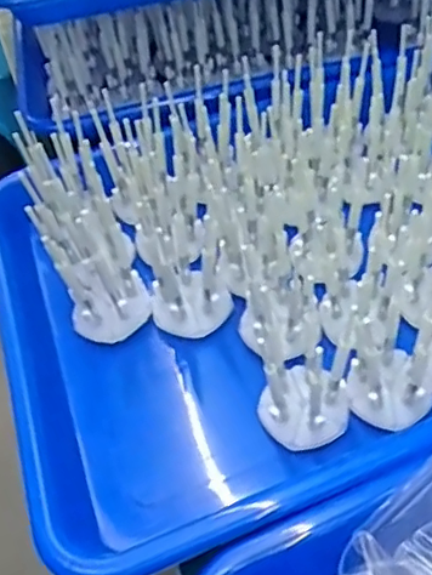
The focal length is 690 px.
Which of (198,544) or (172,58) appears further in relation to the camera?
(172,58)

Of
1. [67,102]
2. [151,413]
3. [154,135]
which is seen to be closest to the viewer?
[151,413]

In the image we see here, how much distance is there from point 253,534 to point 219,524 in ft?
0.04

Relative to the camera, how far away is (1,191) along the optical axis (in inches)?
15.50

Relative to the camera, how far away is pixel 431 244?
1.131ft

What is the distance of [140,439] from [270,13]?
0.30 metres

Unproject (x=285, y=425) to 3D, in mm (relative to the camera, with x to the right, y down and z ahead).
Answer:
(30, 60, 303)

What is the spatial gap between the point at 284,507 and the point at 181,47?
32.1 cm

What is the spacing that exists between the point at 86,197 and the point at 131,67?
0.11 m

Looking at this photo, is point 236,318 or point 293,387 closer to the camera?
point 293,387

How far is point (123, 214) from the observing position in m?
0.41

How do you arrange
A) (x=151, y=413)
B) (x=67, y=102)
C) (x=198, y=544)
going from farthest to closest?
(x=67, y=102)
(x=151, y=413)
(x=198, y=544)

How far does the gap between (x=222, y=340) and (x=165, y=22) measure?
0.22m

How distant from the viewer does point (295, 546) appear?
0.26 metres

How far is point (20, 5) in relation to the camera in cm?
39.9

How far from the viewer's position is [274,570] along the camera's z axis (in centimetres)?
25.8

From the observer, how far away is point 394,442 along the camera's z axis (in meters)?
0.27

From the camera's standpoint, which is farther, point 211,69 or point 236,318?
point 211,69

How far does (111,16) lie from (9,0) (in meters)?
0.06

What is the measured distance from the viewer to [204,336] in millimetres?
342

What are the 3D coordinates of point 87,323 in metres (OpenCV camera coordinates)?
(-0.061, 0.017, 0.342)

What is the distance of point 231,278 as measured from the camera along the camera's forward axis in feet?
1.16

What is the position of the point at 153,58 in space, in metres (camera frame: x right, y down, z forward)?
(-0.043, -0.157, 0.471)
